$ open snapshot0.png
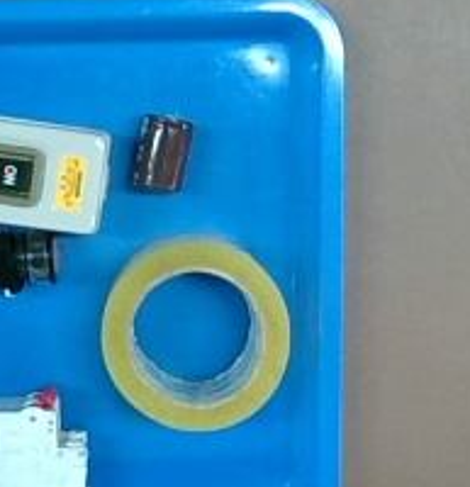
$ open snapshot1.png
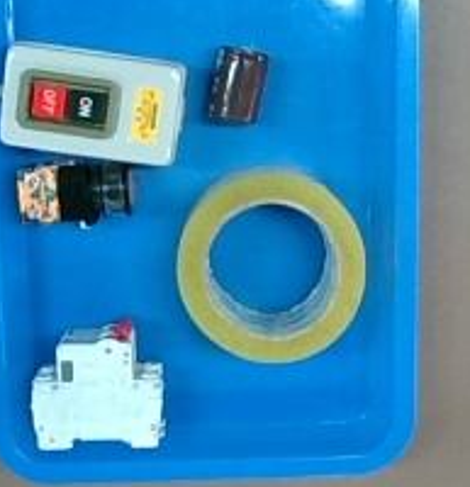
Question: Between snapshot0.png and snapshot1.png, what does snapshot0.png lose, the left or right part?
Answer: left

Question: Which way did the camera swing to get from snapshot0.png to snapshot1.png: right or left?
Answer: left

